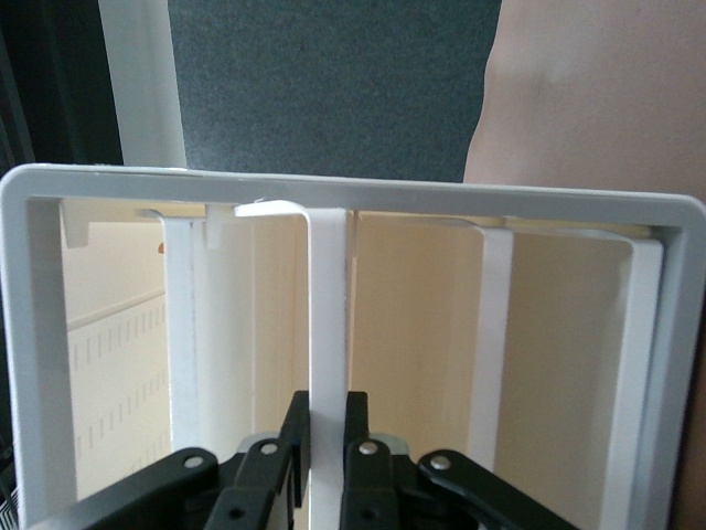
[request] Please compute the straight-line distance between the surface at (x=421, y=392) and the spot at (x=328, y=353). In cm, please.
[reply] 10.7 centimeters
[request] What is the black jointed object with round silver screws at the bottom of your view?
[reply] It is your own two-fingered gripper.
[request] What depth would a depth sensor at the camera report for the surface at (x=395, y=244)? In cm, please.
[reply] 20.7 centimeters
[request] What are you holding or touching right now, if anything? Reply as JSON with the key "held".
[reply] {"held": "white upright plastic bar"}
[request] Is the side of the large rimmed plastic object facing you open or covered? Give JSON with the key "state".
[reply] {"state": "open"}
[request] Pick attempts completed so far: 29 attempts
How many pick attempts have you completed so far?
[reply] 29 attempts
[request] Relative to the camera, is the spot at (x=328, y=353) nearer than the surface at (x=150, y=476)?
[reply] no
